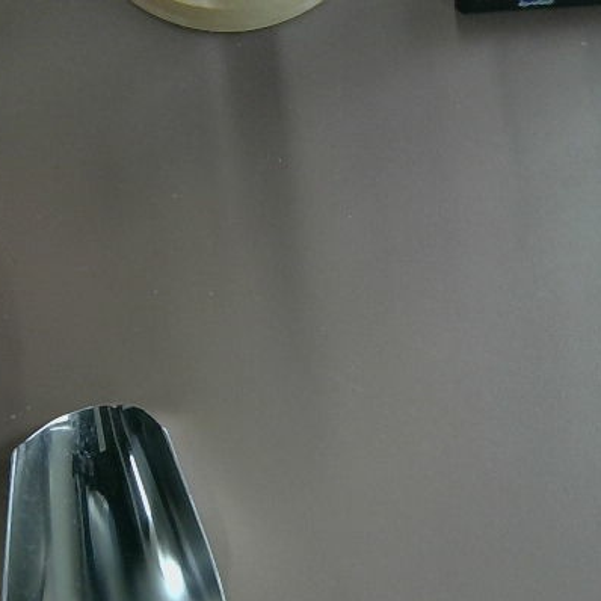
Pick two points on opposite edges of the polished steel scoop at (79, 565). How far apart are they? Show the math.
Actual size ≈ 9.0 cm
Edge pixels: (5, 565), (215, 565)
Size in pixels = 215 - 5 = 210 px
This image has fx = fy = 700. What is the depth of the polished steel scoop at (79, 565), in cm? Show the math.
Distance from the camera = focal length · actual size / size in pixels = 700 · 9.0 / 210 = 30.0 cm
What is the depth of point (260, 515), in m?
0.33
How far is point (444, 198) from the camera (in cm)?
32.1
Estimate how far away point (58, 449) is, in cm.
31.0
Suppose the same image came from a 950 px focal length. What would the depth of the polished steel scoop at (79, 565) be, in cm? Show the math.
Distance from the camera = focal length · actual size / size in pixels = 950 · 9.0 / 210 = 40.7 cm
